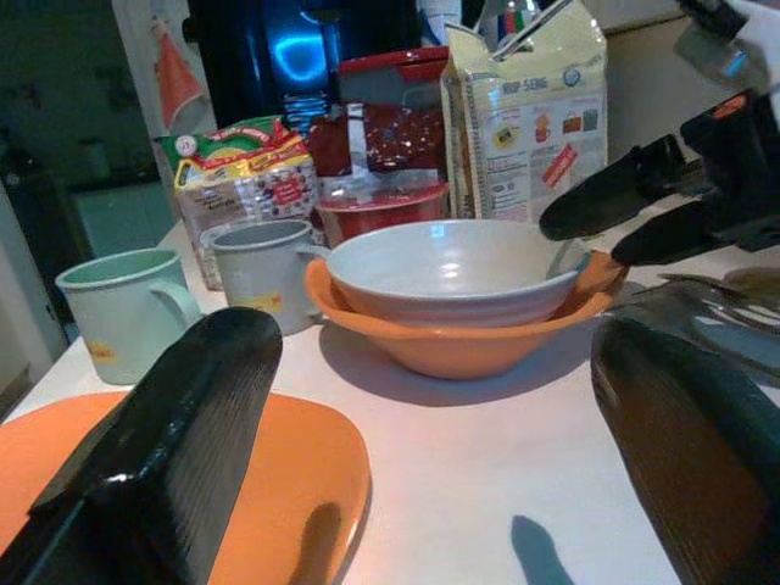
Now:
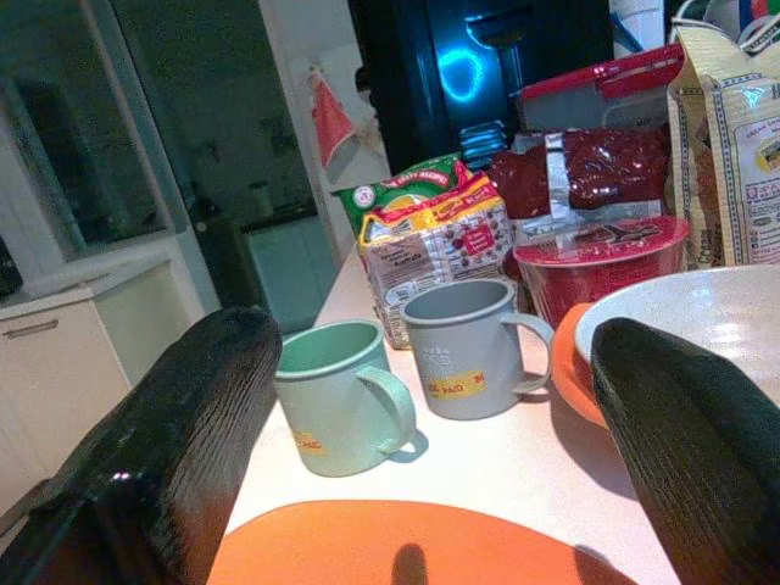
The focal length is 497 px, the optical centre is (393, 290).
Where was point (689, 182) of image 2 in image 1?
[456, 155]
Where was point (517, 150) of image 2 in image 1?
[330, 117]
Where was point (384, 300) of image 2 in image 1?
[198, 241]
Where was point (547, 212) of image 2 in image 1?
[350, 172]
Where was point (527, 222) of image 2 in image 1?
[333, 180]
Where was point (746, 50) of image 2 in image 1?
[498, 57]
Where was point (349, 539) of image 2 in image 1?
hidden
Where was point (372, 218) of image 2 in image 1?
[188, 163]
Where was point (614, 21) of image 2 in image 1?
[422, 18]
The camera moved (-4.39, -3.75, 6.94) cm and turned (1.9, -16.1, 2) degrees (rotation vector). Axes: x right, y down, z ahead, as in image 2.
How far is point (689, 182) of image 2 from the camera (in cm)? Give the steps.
In image 1: (456, 155)
Lens distortion: small
Without the rotation = (456, 155) rotated by (-1.9, 16.1, -2) degrees = (601, 158)
Shift in x = 601 - 689 = -88 px
Pixels from centre = 601 - 393 = 208 px
Depth = (focal length · move right - pixels from centre · move ahead) / shift = (497 · (-4.39) - 208 · 6.94) / (-88) = (-2181.83 - 1443.52) / (-88) = -3625.35 / (-88) = 41.2 cm
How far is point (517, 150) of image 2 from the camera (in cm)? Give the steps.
In image 1: (330, 117)
Lens distortion: small
Without the rotation = (330, 117) rotated by (-1.9, 16.1, -2) degrees = (465, 135)
Shift in x = 465 - 517 = -52 px
Pixels from centre = 465 - 393 = 72 px
Depth = (focal length · move right - pixels from centre · move ahead) / shift = (497 · (-4.39) - 72 · 6.94) / (-52) = (-2181.83 - 499.68) / (-52) = -2681.51 / (-52) = 51.6 cm
